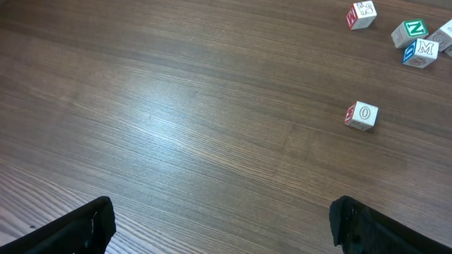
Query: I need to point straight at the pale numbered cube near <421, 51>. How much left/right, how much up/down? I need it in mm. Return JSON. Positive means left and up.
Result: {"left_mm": -303, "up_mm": 23}
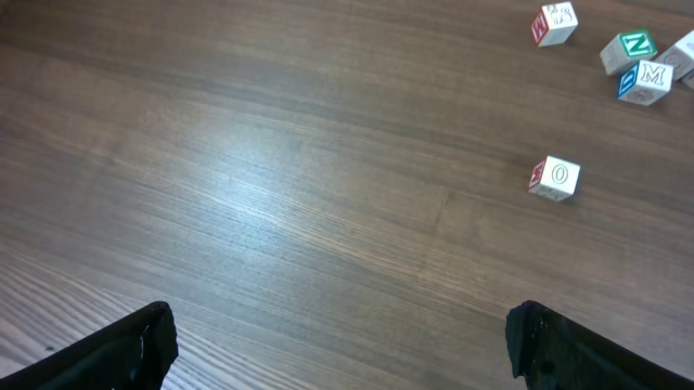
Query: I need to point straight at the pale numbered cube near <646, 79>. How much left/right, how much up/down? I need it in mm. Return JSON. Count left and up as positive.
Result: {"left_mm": -304, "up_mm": 23}
